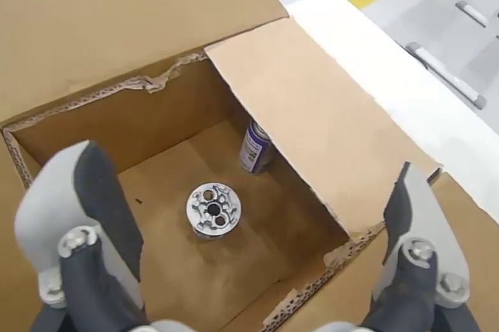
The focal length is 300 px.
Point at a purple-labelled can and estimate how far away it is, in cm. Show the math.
Position in the image: (257, 145)
Edge pixels: (242, 142), (275, 155)
Size in pixels = sqrt((275 - 242)^2 + (155 - 142)^2) = 35 px
Actual size: about 4.4 cm
Distance = focal length * actual size / size in pixels = 300 * 4.4 / 35 = 37.7 cm
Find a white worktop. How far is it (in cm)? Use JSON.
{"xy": [442, 112], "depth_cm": 55.1}
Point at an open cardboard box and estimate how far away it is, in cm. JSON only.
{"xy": [118, 23], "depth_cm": 27.9}
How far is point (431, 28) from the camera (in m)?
1.78
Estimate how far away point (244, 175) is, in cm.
40.5
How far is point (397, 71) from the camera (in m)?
0.58
